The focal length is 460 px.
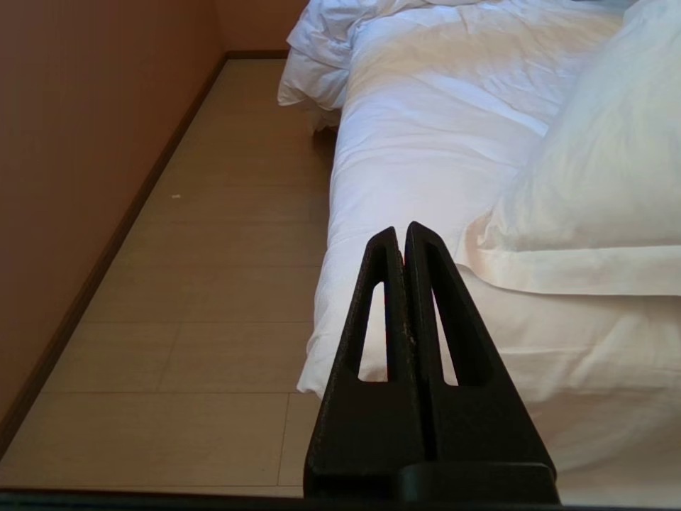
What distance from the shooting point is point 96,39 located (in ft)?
4.448

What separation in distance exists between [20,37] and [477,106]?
104.5cm

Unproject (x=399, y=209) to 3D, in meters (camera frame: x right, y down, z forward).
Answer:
(0.071, -0.057, 0.565)

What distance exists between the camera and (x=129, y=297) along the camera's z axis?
4.286 ft

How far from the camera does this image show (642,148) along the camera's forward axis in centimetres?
39.3

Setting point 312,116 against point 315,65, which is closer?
point 315,65

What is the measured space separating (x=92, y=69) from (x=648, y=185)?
1446 mm

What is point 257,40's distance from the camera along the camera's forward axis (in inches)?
98.85

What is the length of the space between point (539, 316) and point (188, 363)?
92.6 centimetres

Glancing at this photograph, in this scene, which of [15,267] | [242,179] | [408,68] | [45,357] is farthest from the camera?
[242,179]

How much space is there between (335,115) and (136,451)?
1.054 metres

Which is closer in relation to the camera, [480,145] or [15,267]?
[480,145]

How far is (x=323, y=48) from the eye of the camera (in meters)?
1.213

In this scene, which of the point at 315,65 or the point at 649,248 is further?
the point at 315,65

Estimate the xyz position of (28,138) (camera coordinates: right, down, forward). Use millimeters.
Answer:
(-729, -272, 1093)

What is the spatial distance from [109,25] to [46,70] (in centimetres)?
36.3

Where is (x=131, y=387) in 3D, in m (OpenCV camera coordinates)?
(-0.500, 0.317, 1.106)

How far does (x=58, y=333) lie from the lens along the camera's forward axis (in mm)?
1181

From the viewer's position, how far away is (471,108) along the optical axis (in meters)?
0.734

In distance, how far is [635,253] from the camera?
1.304ft

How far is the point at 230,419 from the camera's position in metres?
1.031

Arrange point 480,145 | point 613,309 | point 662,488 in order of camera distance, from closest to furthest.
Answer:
point 613,309
point 662,488
point 480,145

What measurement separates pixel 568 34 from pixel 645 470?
89.4cm
